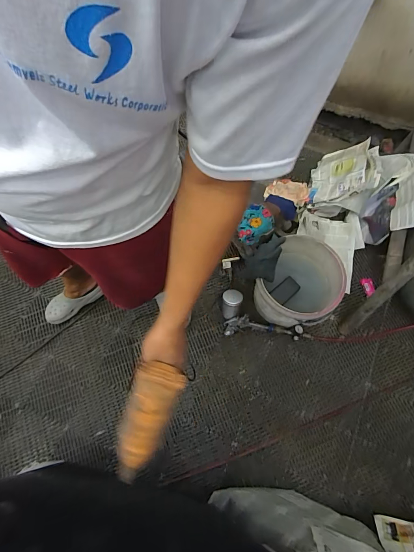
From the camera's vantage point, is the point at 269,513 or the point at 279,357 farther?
the point at 279,357

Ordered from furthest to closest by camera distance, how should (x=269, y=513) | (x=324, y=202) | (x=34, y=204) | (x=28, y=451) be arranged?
(x=324, y=202) > (x=28, y=451) > (x=269, y=513) > (x=34, y=204)

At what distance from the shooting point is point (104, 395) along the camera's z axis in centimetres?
118.9

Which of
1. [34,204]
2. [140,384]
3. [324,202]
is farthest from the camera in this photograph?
[324,202]

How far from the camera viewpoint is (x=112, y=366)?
122.8 centimetres

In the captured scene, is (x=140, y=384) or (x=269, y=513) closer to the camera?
(x=140, y=384)

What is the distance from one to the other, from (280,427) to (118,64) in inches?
47.73

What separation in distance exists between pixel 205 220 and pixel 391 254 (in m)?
0.958

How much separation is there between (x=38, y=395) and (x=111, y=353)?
1.040 ft

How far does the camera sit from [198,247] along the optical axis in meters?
0.396

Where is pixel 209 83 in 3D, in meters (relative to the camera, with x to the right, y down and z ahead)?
(0.002, -0.141, 0.224)

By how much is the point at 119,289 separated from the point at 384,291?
853 mm

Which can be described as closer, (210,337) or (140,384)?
(140,384)

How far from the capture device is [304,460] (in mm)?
1089

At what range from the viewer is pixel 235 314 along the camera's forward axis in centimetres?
118.3

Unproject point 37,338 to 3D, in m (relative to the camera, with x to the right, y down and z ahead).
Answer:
(-0.704, 0.258, 1.269)

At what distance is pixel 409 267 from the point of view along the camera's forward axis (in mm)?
922

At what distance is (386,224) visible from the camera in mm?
1175

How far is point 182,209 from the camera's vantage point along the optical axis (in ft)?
1.285

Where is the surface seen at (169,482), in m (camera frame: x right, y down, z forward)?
(-0.131, 0.722, 1.069)

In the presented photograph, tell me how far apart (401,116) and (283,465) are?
162.7 centimetres

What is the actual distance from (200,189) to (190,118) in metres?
0.094

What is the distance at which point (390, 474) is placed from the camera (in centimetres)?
108.1
